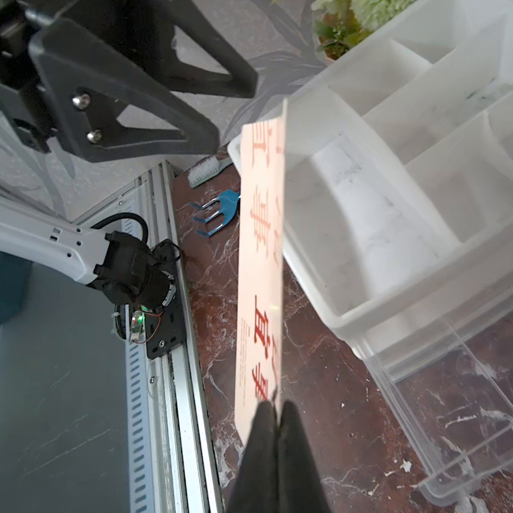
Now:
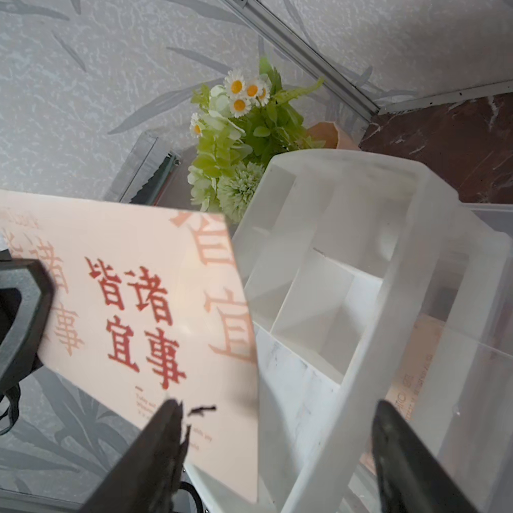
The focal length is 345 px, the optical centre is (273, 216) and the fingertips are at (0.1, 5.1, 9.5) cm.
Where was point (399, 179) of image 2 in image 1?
out of view
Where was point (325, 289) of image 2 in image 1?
[461, 154]
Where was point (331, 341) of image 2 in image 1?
[434, 197]
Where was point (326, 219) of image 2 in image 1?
out of view
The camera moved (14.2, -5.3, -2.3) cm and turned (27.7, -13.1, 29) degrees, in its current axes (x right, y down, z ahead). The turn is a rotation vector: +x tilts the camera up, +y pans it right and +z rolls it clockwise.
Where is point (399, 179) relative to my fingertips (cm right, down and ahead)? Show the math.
Match in image 1: out of view, so can't triangulate
Depth by eye ≈ 22.4 cm
Right of the camera = (x - centre x) * depth / focal length = (399 - 273) * 22.4 / 345 = 8.2 cm
Down from the camera = (y - centre y) * depth / focal length = (179 - 216) * 22.4 / 345 = -2.4 cm
From the fingertips = (right, down, depth) - fingertips = (8.2, -2.4, 22.4) - (0.1, 5.1, 9.5) = (8.1, -7.5, 12.9) cm
Is that point where the fingertips would close? no
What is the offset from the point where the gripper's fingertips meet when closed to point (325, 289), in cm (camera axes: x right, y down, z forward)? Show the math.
Match in image 1: (461, 154)
Lens distortion: small
Corrected for the turn = (461, 154) rotated by (-27.7, 13.1, -29) degrees = (547, 204)
Parallax in x = 547 - 325 = 222 px
Pixels from centre = 547 - 273 = 274 px
Depth = (focal length * move right - pixels from centre * move ahead) / parallax = (345 * 14.2 - 274 * (-2.3)) / 222 = (4899 - (-630.2)) / 222 = 5529.2 / 222 = 24.9 cm
Right of the camera ≈ 3.8 cm
Down from the camera ≈ 4.9 cm
From the fingertips = (right, down, depth) - fingertips = (3.8, 4.9, 24.9) - (0.1, 5.1, 9.5) = (3.7, -0.2, 15.4) cm
Is that point where the fingertips would close? no
